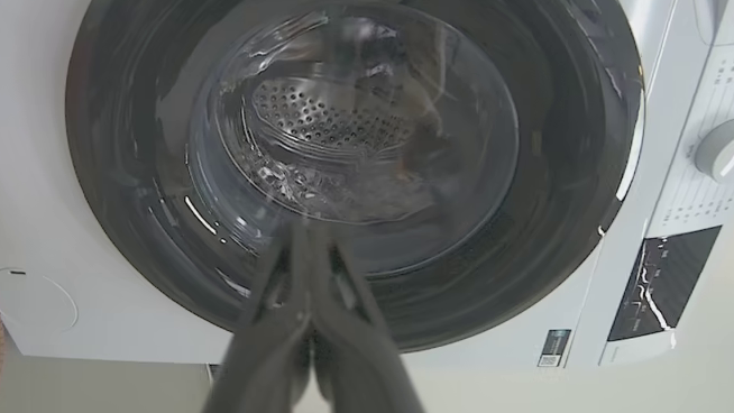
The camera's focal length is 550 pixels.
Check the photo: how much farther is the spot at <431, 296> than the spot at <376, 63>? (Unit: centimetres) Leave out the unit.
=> 11.8
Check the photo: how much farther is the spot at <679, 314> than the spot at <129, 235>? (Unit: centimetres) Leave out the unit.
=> 10.6
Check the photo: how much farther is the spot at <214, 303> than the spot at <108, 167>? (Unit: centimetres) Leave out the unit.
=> 11.2
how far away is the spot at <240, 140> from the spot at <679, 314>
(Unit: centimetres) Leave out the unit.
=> 51.7
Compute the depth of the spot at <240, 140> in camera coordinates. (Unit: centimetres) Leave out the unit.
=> 52.5
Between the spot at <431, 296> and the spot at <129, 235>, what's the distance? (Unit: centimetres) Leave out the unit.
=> 31.9
